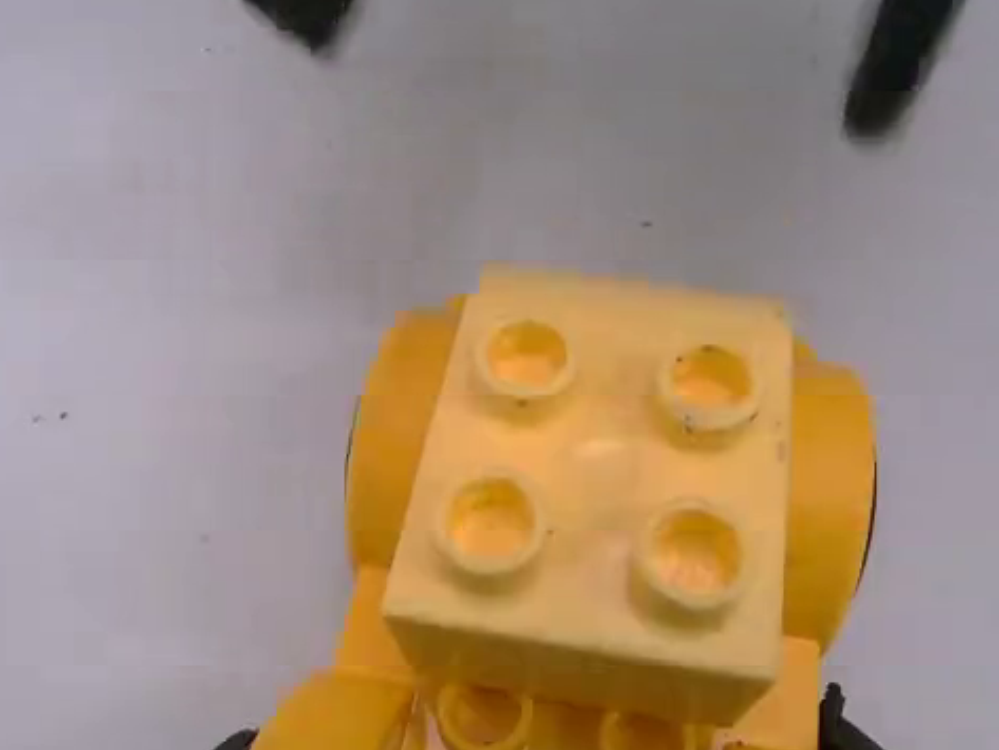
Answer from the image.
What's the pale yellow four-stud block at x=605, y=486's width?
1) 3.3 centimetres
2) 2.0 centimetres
1
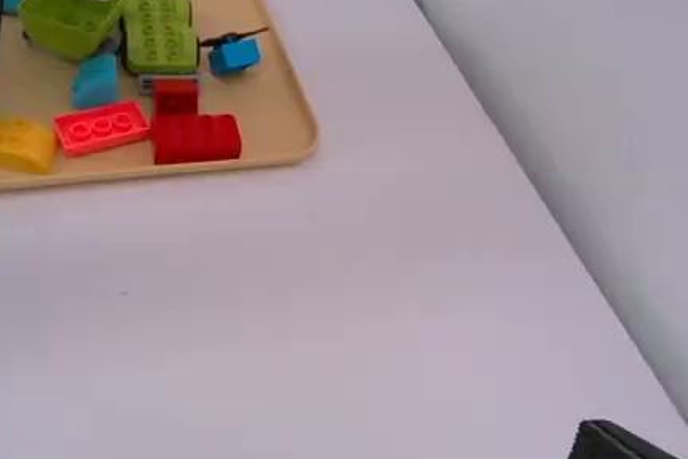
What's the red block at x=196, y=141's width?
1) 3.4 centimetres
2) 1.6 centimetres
1
